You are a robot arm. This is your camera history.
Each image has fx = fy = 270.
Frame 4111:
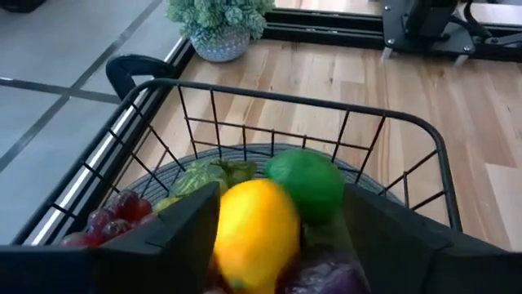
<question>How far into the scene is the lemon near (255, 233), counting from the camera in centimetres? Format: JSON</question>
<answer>{"result_cm": 14.6}</answer>
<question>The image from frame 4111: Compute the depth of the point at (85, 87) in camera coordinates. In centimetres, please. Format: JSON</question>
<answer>{"result_cm": 173.9}</answer>
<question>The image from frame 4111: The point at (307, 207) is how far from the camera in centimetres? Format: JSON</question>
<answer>{"result_cm": 18.2}</answer>
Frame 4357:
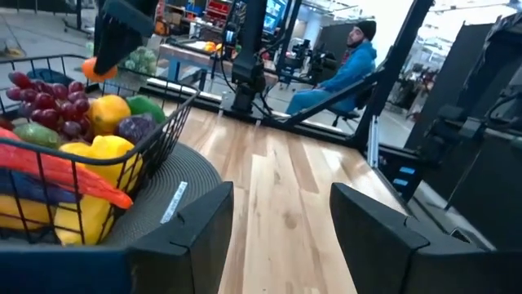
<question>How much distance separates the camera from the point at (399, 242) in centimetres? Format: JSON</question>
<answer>{"result_cm": 6.2}</answer>
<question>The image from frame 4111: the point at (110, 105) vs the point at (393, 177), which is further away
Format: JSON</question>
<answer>{"result": "point at (110, 105)"}</answer>
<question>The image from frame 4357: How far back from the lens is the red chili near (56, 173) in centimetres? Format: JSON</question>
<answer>{"result_cm": 20.6}</answer>
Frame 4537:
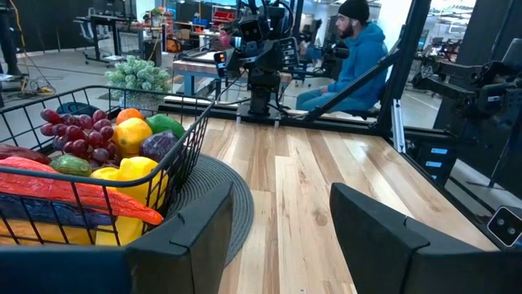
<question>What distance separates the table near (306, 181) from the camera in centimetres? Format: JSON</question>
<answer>{"result_cm": 48.3}</answer>
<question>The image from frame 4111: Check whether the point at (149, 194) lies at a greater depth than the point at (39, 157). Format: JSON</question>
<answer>{"result": false}</answer>
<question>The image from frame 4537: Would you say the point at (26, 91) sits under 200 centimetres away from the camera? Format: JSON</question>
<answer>{"result": false}</answer>
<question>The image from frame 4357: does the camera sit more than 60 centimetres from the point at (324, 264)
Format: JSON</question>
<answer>{"result": false}</answer>
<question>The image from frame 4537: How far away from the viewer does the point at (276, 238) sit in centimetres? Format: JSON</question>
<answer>{"result_cm": 34.1}</answer>
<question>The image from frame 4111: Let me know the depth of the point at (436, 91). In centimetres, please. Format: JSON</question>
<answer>{"result_cm": 36.6}</answer>
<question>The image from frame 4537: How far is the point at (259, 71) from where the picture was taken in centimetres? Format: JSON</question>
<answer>{"result_cm": 67.9}</answer>
